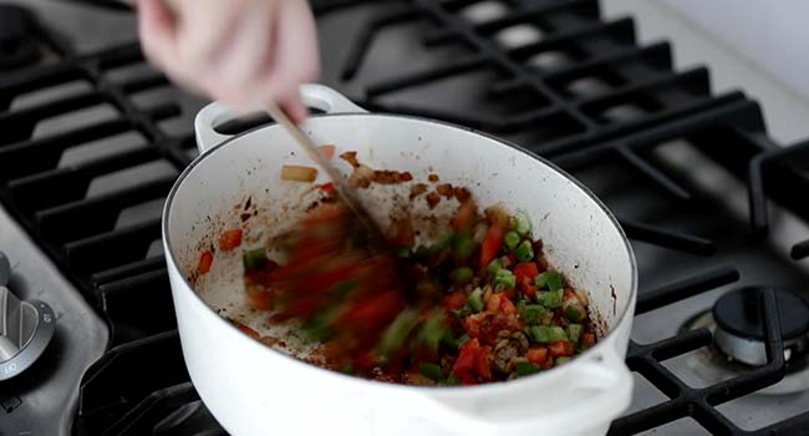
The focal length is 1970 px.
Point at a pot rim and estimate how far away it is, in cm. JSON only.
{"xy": [375, 381], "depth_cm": 94.9}
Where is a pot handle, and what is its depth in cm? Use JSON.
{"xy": [225, 112], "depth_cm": 116.0}
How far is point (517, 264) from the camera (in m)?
1.17
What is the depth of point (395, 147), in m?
1.19
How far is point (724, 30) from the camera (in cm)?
150.3
